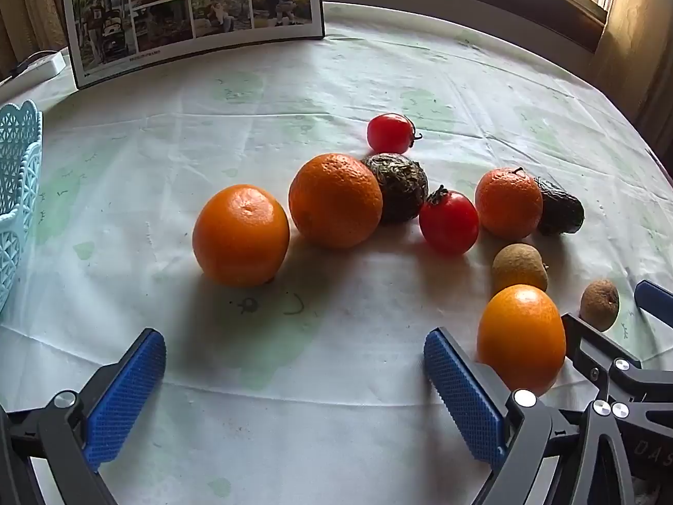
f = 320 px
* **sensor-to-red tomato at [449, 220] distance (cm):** 12.3
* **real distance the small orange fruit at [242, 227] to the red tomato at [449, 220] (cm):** 8.5
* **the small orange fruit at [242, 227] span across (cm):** 3.4
